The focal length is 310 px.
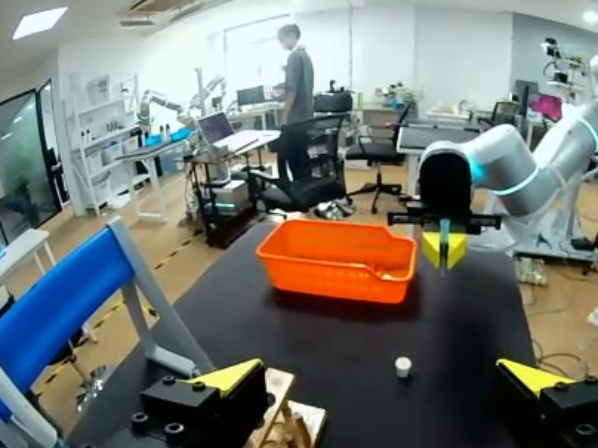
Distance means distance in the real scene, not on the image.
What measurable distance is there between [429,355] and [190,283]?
6.283ft

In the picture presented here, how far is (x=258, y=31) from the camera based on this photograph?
4.956 meters

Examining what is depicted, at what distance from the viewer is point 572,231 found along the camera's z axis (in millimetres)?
1730

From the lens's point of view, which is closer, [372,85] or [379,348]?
[379,348]

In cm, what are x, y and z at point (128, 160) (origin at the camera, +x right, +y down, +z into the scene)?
(-184.4, -68.3, 293.2)

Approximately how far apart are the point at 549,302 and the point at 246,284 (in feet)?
5.626

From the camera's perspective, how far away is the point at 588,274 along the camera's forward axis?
4.770 ft

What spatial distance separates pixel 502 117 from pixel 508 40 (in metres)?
1.410

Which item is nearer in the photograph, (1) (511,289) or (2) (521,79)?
(1) (511,289)

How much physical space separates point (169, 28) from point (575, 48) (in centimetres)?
652.9

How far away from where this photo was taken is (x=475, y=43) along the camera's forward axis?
146.78 inches

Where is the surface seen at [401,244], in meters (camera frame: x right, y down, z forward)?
(0.208, 0.042, 0.612)

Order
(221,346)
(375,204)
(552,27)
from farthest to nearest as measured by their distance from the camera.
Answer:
1. (552,27)
2. (375,204)
3. (221,346)

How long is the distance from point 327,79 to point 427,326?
16.918 ft

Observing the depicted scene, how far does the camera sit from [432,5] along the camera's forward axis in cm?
372.3

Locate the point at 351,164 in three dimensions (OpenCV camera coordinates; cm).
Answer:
(60.9, -71.1, 368.5)

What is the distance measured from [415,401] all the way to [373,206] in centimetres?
237.7

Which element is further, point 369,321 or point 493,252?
point 493,252

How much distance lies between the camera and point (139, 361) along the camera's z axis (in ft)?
1.597

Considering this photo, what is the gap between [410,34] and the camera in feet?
13.405

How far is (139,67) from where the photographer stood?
4.173 m

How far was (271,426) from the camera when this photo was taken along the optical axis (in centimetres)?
28.3

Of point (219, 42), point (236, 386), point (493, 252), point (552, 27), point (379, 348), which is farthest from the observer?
point (219, 42)
